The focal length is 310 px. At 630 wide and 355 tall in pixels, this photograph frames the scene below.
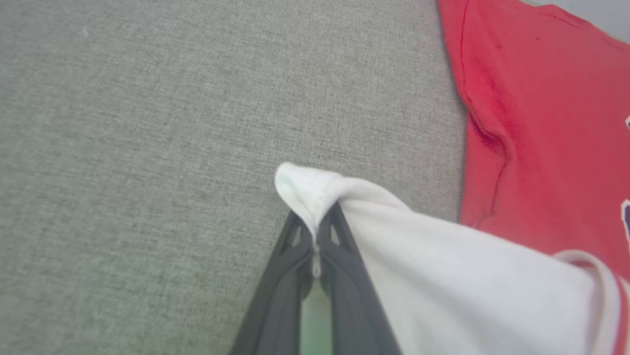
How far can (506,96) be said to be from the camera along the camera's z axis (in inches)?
6.77

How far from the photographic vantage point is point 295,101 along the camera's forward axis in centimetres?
14.6

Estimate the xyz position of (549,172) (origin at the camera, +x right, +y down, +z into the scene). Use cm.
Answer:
(11.9, -0.3, 14.7)

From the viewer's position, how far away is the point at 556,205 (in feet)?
0.454

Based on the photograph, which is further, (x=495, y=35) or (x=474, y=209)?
(x=495, y=35)

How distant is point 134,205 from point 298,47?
0.374 feet

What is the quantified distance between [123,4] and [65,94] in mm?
69

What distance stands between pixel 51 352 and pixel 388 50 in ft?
0.654

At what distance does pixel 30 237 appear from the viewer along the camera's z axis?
100 mm

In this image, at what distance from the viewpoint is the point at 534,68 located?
0.204m

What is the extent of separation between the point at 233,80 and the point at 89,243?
0.090m

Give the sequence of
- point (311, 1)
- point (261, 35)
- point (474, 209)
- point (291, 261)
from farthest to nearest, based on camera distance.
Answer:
point (311, 1), point (261, 35), point (474, 209), point (291, 261)

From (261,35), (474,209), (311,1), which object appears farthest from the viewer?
(311,1)

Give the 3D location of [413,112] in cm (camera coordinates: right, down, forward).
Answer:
(5.1, -3.4, 15.5)

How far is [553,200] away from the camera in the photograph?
14.0cm

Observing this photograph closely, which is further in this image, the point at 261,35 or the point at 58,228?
the point at 261,35

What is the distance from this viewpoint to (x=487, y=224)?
0.414 ft

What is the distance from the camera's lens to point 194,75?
0.474 feet

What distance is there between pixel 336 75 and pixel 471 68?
0.290 ft

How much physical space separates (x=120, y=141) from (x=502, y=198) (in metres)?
0.165

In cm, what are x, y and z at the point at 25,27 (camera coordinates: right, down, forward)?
(-14.1, -7.3, 14.6)

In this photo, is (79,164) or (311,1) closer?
(79,164)

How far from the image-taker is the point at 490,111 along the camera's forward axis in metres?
0.164
